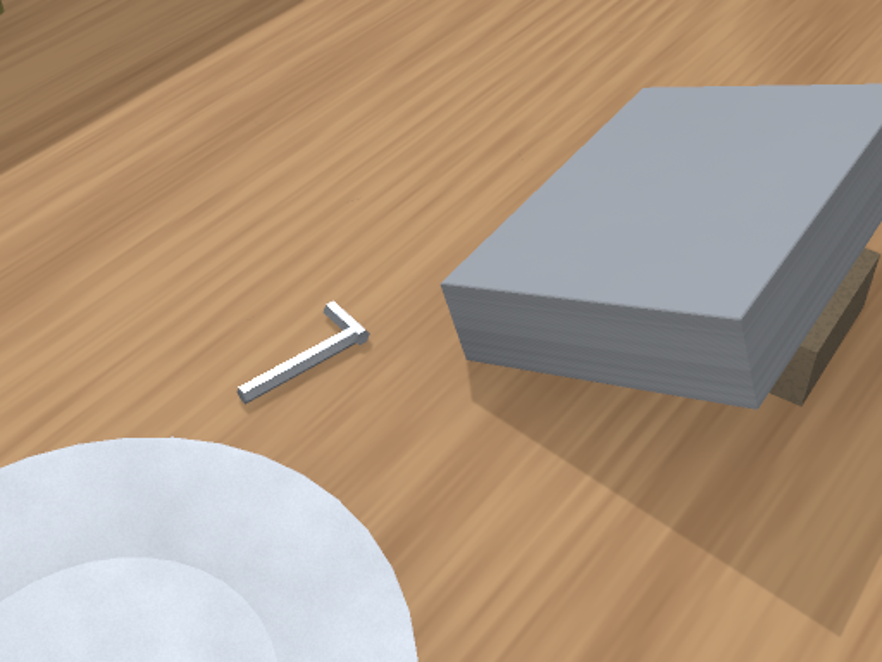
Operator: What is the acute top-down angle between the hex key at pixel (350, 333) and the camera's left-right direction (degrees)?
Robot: 39
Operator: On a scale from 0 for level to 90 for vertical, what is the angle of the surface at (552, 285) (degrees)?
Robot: 19
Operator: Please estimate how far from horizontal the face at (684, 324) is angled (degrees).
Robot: 90
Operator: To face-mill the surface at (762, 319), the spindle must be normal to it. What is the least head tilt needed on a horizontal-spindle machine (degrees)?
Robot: 19
